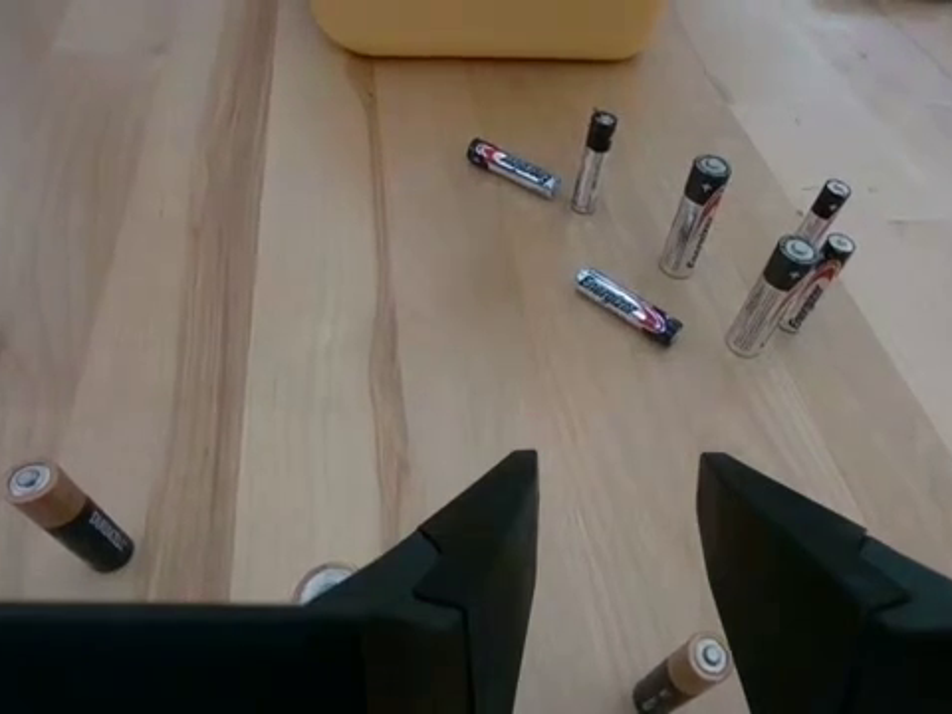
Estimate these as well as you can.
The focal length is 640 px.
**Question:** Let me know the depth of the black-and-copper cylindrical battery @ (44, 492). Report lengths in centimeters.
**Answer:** 12.9 cm

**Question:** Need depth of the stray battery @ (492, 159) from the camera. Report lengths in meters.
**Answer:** 0.275 m

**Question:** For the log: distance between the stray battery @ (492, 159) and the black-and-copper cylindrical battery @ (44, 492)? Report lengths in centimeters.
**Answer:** 20.0 cm

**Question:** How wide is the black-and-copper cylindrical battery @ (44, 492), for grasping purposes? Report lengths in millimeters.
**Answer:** 11 mm

